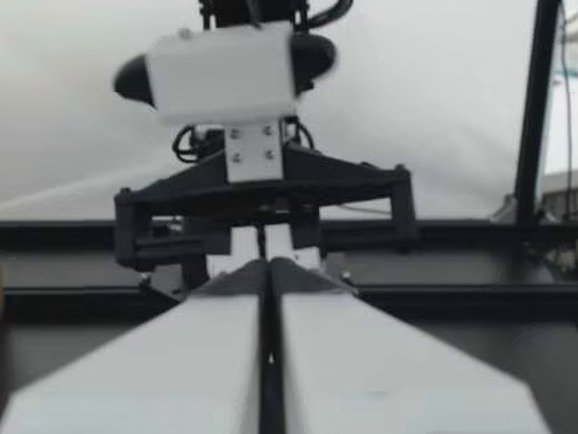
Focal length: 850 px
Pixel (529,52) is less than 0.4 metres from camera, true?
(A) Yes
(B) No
(B)
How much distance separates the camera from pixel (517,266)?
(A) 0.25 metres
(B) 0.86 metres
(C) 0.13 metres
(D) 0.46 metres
(B)
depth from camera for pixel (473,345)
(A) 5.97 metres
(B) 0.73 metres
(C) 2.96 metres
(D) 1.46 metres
(B)
